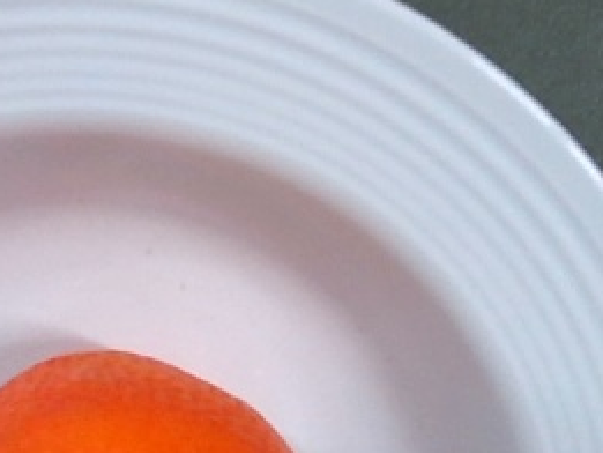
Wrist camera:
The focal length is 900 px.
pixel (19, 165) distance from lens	0.14 meters
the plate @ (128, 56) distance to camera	0.14 meters
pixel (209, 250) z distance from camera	0.16 meters
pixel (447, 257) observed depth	0.15 meters
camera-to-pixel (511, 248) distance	0.15 meters
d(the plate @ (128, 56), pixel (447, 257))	0.06 meters
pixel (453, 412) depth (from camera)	0.16 meters
